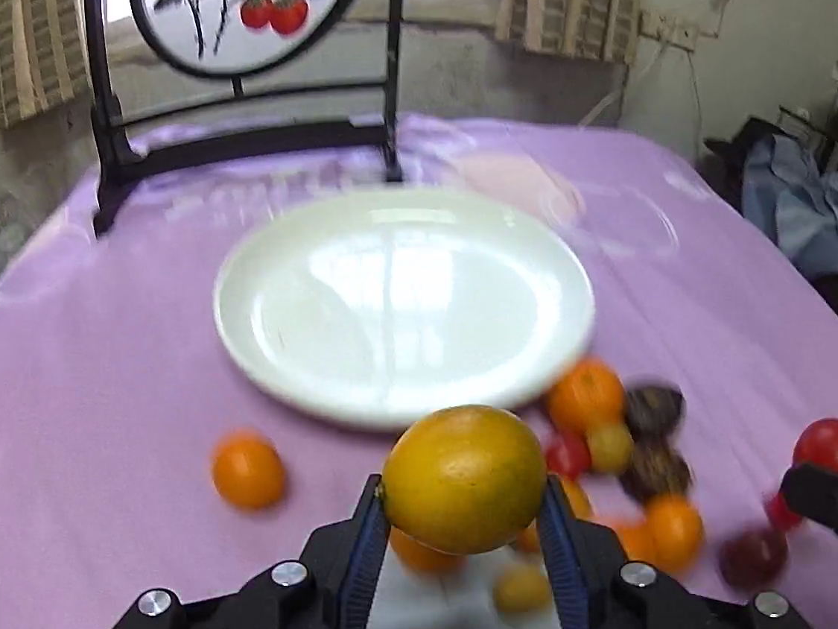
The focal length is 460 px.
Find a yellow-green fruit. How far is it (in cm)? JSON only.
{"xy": [466, 475], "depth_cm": 10.0}
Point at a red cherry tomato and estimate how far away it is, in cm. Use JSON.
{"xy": [830, 444], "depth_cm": 11.2}
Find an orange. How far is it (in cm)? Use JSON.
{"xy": [246, 468], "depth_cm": 19.4}
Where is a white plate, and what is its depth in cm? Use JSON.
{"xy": [383, 306], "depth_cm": 31.3}
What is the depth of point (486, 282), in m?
0.34
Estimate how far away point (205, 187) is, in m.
0.43
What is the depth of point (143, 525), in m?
0.19
